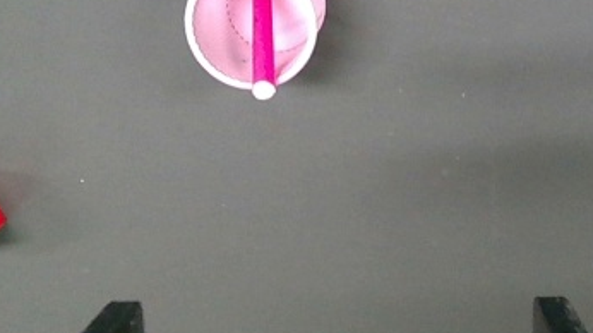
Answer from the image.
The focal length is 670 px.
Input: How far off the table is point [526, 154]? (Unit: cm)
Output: About 0.0 centimeters
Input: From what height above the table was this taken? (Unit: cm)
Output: About 54.3 centimeters
